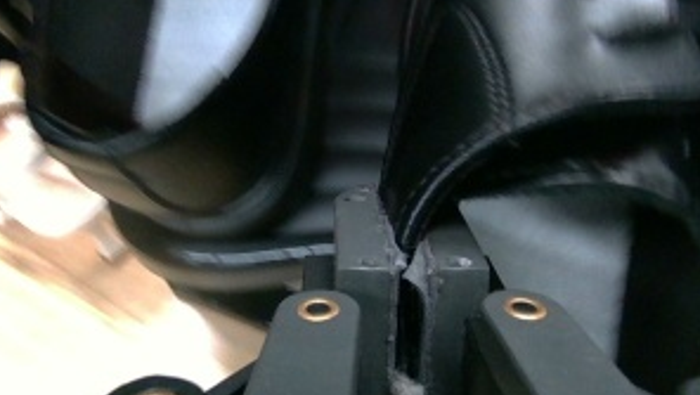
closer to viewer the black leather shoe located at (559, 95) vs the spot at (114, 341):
The black leather shoe located at (559, 95)
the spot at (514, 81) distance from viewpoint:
8.9 cm
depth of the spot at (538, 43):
9.1 cm
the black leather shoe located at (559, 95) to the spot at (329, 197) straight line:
13.6 cm
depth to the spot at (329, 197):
21.4 cm
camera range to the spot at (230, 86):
15.0 cm
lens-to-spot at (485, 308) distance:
7.1 cm
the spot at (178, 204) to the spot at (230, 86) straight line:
4.4 cm
